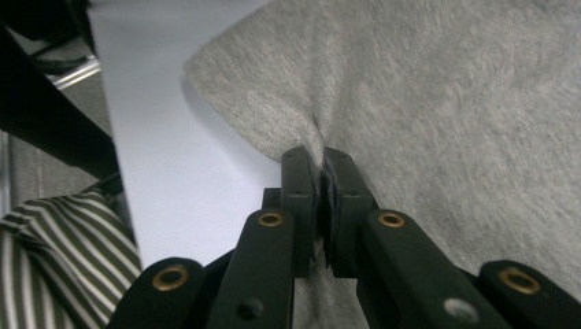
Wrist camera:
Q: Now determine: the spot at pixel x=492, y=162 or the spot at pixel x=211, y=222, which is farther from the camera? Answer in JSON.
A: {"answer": "spot at pixel x=211, y=222"}
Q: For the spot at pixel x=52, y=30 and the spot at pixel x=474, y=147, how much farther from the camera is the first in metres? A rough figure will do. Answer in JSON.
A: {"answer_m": 0.97}
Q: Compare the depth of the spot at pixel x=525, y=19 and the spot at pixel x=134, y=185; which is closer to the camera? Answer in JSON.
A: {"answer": "spot at pixel x=525, y=19"}
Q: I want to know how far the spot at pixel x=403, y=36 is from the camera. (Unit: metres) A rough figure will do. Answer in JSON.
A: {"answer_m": 0.11}
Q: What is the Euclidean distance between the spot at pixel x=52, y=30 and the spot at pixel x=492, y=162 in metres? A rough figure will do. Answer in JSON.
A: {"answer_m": 1.41}
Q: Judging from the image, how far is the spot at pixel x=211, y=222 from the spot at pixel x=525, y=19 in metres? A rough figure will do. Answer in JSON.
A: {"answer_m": 0.13}
